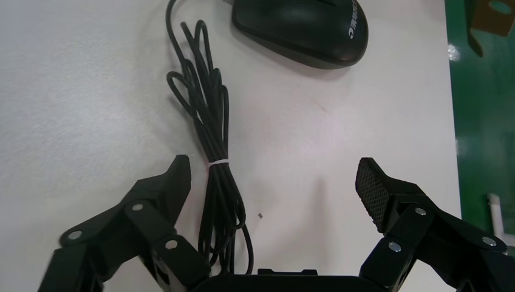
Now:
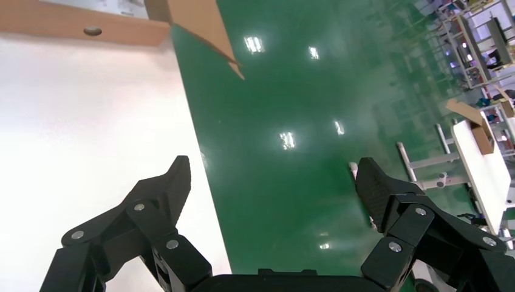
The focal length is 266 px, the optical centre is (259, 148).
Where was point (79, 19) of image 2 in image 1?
out of view
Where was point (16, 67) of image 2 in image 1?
out of view
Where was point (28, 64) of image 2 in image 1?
out of view
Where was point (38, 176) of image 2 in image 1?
[311, 112]
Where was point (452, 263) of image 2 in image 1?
on the gripper
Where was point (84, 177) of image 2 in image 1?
[351, 127]
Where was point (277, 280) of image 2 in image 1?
on the gripper
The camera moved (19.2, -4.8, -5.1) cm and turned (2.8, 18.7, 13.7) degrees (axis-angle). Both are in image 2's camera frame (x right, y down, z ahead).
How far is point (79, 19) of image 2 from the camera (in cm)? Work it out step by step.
In image 1: out of view, so can't triangulate
Estimated depth ≈ 29.3 cm
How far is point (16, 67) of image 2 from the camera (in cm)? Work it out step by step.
In image 1: out of view, so can't triangulate
Estimated depth ≈ 28.1 cm
